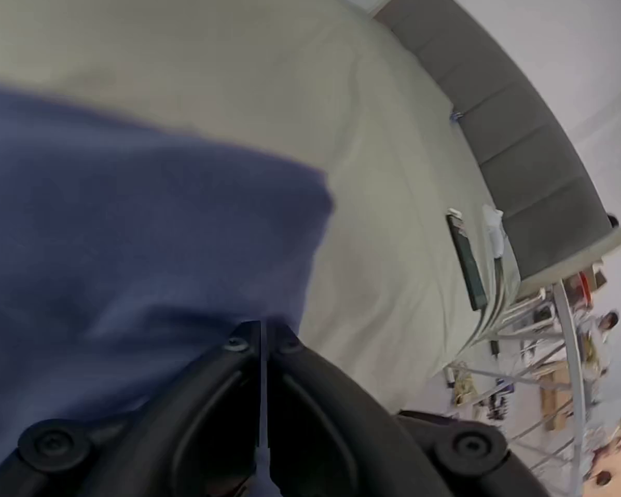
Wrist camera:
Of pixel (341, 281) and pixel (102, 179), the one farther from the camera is pixel (341, 281).
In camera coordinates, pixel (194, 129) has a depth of 17.1 cm.
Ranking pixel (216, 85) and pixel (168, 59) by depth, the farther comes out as pixel (216, 85).
